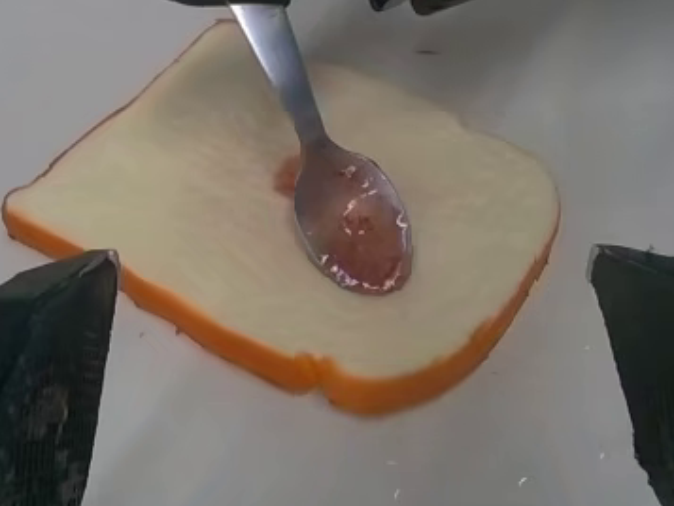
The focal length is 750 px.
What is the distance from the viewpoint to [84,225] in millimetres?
208

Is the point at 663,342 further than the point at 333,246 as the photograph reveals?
No

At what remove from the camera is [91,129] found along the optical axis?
243 mm

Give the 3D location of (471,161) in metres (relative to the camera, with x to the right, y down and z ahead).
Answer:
(0.040, -0.027, 0.225)

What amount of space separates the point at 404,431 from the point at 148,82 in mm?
152

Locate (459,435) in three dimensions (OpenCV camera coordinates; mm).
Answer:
(29, 43, 181)

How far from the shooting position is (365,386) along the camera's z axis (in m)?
0.180

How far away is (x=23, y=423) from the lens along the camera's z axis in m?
0.068

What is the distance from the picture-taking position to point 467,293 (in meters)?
0.196

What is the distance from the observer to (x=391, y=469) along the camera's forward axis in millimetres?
176

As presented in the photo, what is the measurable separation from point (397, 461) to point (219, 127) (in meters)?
0.119

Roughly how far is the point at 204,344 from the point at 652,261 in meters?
0.123

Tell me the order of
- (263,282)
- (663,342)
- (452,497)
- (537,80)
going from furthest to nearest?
(537,80), (263,282), (452,497), (663,342)

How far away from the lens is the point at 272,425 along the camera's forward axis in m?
0.181

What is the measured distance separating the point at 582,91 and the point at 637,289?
0.181m

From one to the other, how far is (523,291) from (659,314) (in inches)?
4.43

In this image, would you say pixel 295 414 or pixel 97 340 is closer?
pixel 97 340

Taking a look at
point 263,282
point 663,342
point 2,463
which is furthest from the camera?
point 263,282

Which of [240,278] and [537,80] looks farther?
[537,80]

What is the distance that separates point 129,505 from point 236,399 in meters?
0.034

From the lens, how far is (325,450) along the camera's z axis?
178 millimetres

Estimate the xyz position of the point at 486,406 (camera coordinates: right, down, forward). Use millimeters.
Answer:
(36, 37, 186)

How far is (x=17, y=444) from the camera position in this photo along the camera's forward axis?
66mm
